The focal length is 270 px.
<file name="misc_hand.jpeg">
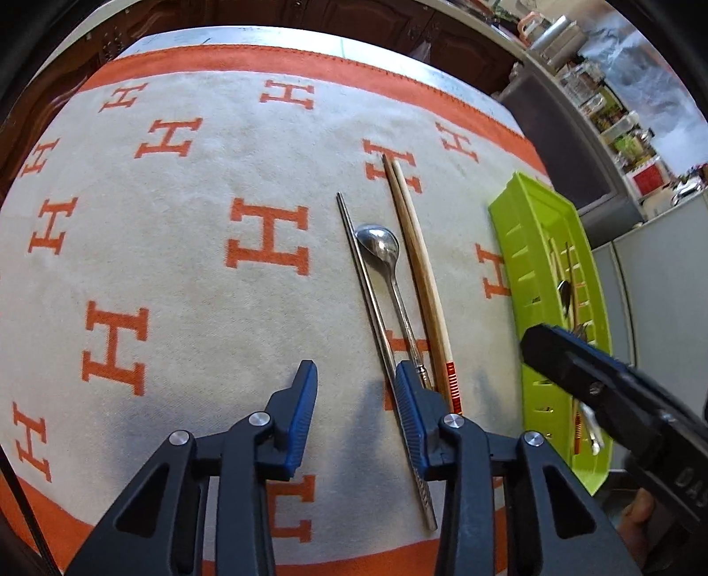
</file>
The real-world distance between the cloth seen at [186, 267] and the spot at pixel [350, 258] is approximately 0.094 metres.
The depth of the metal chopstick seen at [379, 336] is 0.149 metres.
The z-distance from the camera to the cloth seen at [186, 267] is 0.126 metres.
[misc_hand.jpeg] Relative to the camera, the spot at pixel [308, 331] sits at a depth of 0.140 metres.
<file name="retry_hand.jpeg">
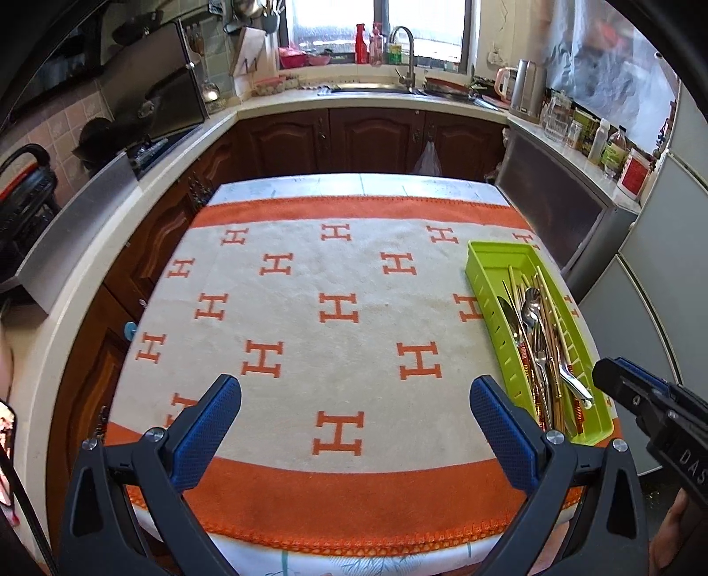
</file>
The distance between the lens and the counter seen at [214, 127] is 0.645 metres.
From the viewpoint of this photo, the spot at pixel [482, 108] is 0.814 metres away.
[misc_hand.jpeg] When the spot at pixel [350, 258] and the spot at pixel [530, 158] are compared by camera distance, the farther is the spot at pixel [530, 158].
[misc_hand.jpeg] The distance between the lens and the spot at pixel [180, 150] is 0.140 metres.
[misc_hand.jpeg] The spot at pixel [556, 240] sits 0.239 metres from the camera.
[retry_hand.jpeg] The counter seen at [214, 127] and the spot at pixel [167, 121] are 0.258 metres apart.
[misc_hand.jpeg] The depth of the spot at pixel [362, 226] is 0.166 metres.
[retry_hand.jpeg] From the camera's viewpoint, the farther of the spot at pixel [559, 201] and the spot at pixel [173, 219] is the spot at pixel [559, 201].
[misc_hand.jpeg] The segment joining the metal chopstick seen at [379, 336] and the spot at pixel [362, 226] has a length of 0.068 metres.
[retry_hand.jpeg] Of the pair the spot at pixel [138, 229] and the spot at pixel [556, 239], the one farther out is the spot at pixel [556, 239].
